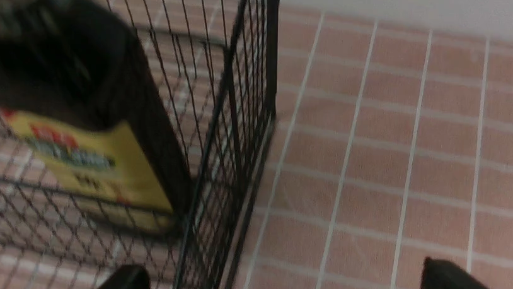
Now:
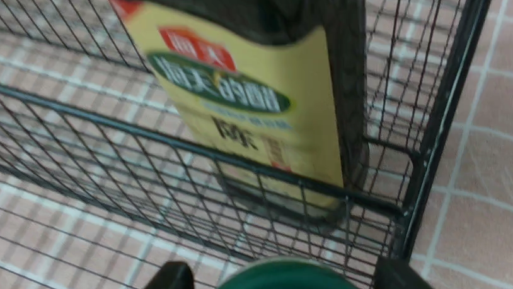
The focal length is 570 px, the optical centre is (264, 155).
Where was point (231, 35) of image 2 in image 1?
[71, 127]
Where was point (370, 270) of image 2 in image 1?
[212, 276]
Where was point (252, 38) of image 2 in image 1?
[83, 128]
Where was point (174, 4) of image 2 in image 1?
[36, 111]
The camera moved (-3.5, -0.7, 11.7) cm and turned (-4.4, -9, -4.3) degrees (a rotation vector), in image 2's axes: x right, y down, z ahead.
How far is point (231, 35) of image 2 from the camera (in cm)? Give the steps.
In image 1: (71, 127)
Lens distortion: small
With the camera's turn undone = (71, 127) rotated by (4.4, 9, 4.3) degrees = (170, 74)
Disparity in x = 170 - 231 = -61 px
Pixels from centre = 170 - 264 = -94 px
Depth = (focal length * move right - pixels from centre * move ahead) / disparity = (570 * (-3.5) - (-94) * 11.7) / (-61) = (-1995 - (-1099.8)) / (-61) = -895.2 / (-61) = 14.7 cm
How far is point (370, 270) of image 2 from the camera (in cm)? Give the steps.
In image 1: (212, 276)
Lens distortion: small
With the camera's turn undone = (212, 276) rotated by (4.4, 9, 4.3) degrees = (295, 230)
Disparity in x = 295 - 370 = -75 px
Pixels from centre = 295 - 264 = 31 px
Depth = (focal length * move right - pixels from centre * move ahead) / disparity = (570 * (-3.5) - 31 * 11.7) / (-75) = (-1995 - 362.7) / (-75) = -2357.7 / (-75) = 31.4 cm
